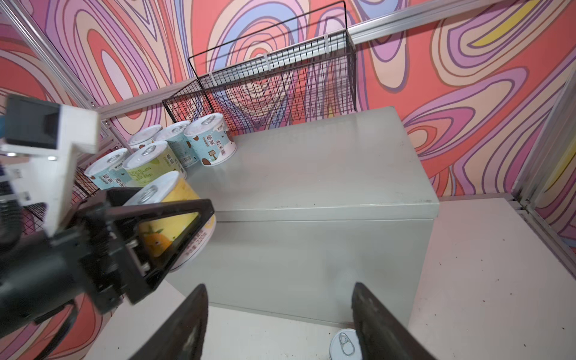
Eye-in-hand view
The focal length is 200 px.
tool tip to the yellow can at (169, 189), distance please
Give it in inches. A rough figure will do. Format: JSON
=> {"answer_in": 5}
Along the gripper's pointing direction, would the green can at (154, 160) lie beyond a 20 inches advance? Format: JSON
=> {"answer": false}
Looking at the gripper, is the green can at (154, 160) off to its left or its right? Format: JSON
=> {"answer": "left"}
